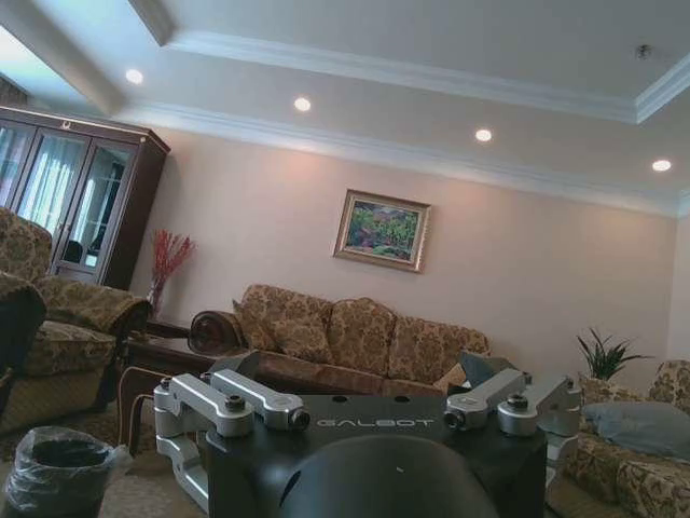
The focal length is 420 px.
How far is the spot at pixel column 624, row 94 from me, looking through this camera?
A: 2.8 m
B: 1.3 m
A
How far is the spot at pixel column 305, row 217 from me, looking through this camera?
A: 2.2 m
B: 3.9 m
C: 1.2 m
B
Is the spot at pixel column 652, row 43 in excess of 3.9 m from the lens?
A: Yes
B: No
B
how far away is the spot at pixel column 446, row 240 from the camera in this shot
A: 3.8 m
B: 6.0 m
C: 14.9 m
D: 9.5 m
A
